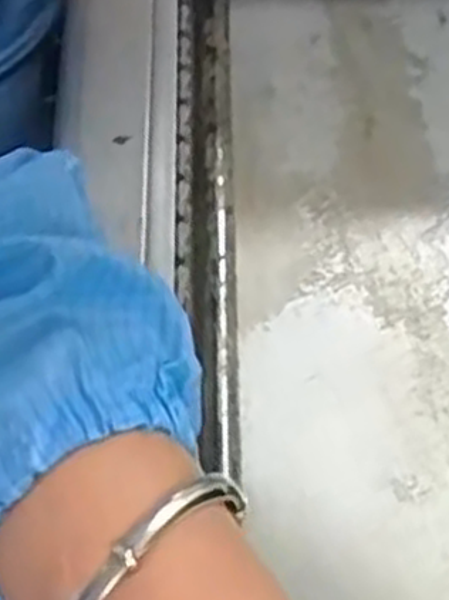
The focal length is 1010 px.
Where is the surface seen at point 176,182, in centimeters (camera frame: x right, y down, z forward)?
(-1.9, -4.6, 39.6)

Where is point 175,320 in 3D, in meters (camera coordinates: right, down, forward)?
(-0.015, 0.006, 0.306)

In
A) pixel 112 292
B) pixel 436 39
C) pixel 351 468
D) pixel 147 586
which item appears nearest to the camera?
pixel 147 586

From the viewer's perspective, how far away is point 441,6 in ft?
1.874

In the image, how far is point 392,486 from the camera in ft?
1.464

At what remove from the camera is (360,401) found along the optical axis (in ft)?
1.531

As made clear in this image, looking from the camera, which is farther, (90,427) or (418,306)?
(418,306)

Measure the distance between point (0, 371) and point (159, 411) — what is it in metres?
0.045

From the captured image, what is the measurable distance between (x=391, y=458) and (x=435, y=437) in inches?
0.91

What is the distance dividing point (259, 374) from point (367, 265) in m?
0.079

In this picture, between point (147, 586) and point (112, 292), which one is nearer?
point (147, 586)

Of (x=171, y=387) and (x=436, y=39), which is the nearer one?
(x=171, y=387)

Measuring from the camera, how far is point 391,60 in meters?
0.553

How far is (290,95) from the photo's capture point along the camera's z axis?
1.789 ft

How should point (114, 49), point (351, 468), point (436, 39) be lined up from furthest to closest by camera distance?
point (436, 39)
point (351, 468)
point (114, 49)

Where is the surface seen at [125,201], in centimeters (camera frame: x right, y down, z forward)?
(-3.8, -3.8, 38.6)

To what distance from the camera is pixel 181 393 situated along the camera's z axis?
305mm

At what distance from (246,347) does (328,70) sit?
173 millimetres

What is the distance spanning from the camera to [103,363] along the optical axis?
0.288 metres

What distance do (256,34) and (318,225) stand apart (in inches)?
4.93

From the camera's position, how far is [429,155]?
20.83 inches

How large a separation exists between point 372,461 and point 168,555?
8.23 inches

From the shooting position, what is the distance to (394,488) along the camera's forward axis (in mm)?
446
